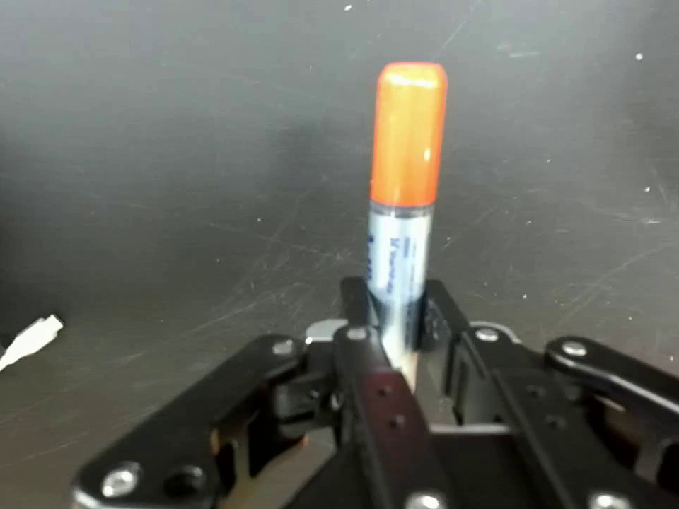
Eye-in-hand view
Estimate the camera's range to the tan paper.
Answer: This image doesn't seem to have a tan paper in it.
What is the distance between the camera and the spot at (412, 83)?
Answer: Close to 13.5 cm.
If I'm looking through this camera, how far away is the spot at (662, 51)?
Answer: The spot at (662, 51) sits about 22.0 cm away.
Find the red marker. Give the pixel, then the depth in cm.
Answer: (404, 184), 14.4 cm
